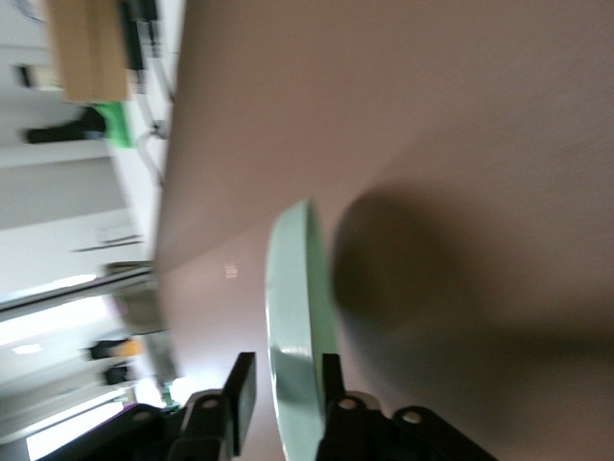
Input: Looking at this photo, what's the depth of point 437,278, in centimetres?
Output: About 21.9 cm.
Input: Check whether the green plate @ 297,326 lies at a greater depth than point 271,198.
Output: no
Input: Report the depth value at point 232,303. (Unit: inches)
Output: Close to 22.2 in.
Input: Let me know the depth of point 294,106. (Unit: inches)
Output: 11.9 in from the camera.
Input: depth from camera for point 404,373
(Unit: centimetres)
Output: Roughly 26.4 cm from the viewpoint.
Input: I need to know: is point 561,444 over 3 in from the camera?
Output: yes
